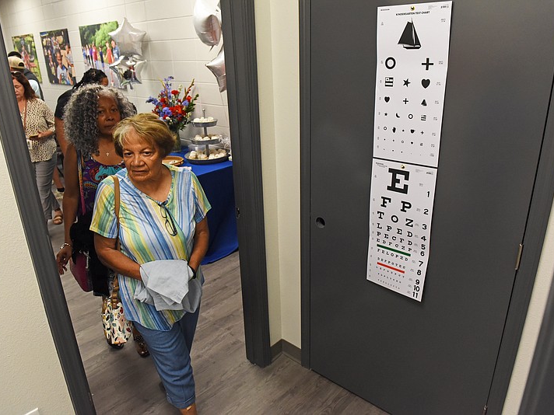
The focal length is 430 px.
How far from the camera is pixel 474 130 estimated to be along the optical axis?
4.66ft

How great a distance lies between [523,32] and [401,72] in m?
0.38

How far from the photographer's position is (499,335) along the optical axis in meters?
1.57

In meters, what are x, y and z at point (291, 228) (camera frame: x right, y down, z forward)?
(0.07, 0.11, 2.18)

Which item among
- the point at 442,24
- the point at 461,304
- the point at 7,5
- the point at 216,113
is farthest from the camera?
the point at 7,5

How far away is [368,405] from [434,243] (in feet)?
3.24

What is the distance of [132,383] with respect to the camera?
2.33m

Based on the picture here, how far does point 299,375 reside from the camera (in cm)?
234

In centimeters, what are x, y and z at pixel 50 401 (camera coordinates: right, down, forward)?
(-80, 68, 150)

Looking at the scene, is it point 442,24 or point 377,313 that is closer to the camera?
point 442,24

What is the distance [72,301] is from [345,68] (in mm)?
2587

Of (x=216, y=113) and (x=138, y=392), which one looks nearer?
(x=138, y=392)

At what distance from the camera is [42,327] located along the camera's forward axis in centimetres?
142

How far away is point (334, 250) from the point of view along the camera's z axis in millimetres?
1993

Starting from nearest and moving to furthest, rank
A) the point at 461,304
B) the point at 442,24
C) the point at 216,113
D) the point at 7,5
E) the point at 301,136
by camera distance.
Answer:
the point at 442,24 → the point at 461,304 → the point at 301,136 → the point at 216,113 → the point at 7,5

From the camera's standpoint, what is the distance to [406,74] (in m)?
1.50

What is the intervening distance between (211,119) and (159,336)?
233 centimetres

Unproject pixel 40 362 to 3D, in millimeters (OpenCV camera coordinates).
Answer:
(-797, 522, 1440)

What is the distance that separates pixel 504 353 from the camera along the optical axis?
1574mm

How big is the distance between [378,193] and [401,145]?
226 millimetres

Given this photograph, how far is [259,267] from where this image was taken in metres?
2.20

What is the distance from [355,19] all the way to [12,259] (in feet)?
4.67

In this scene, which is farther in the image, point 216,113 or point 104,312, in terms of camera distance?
point 216,113
